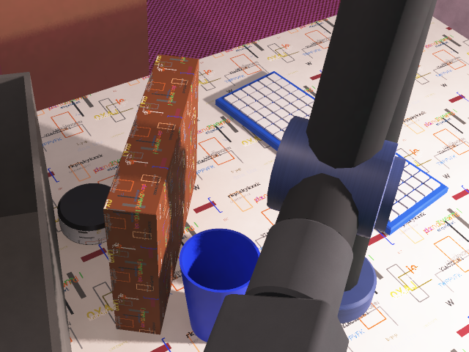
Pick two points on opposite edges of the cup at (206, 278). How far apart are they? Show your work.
True size ≈ 9.6 cm
Endpoints: (186, 304), (241, 234)
Apparent size = √((241 − 186)² + (304 − 234)²) = 89 px
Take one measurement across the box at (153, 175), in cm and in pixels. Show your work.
True size ≈ 33.1 cm
Endpoints: (119, 328), (180, 57)
Apparent size = √((180 − 119)² + (328 − 57)²) = 278 px
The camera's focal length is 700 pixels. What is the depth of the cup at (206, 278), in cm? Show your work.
Distance from the camera = focal length × true size / apparent size = 700 × 9.6 / 89 = 75.5 cm
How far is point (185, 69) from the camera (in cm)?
84.0
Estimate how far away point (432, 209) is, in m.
0.976
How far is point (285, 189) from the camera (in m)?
0.542
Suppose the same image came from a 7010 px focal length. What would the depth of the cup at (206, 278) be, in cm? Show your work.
Distance from the camera = focal length × true size / apparent size = 7010 × 9.6 / 89 = 756.1 cm
